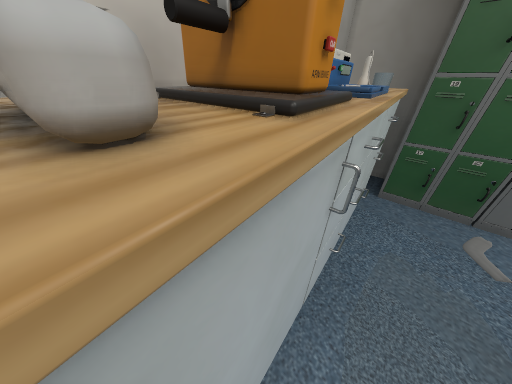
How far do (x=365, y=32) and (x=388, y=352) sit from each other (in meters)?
2.22

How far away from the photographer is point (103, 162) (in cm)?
10.7

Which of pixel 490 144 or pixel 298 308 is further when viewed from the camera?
pixel 490 144

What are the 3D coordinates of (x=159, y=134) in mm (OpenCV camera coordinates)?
(-84, -50, 159)

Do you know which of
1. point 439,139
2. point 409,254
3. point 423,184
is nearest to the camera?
point 409,254

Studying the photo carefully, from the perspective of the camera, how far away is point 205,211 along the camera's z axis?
0.08 metres

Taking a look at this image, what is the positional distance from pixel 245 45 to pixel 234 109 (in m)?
0.13

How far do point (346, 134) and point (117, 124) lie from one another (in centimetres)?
23.7

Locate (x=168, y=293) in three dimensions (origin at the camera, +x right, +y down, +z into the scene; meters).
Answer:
(-0.052, 0.060, 0.109)

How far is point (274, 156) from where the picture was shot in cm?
12.0

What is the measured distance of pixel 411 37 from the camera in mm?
1429

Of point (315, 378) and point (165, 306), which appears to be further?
point (315, 378)

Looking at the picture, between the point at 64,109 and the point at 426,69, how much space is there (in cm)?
219.0

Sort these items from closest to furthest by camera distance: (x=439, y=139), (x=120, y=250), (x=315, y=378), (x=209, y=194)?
(x=120, y=250), (x=209, y=194), (x=315, y=378), (x=439, y=139)

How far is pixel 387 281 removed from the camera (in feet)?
3.14

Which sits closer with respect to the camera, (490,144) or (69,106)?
(69,106)

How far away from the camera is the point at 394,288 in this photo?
3.035 feet

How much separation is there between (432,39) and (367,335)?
2033 millimetres

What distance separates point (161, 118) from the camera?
21.8 cm

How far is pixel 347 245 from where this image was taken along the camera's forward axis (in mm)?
1159

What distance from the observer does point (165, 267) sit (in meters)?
0.07

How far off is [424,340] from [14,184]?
1.20 meters

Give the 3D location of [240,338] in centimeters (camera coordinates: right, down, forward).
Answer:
(-2.1, 19.9, 24.8)
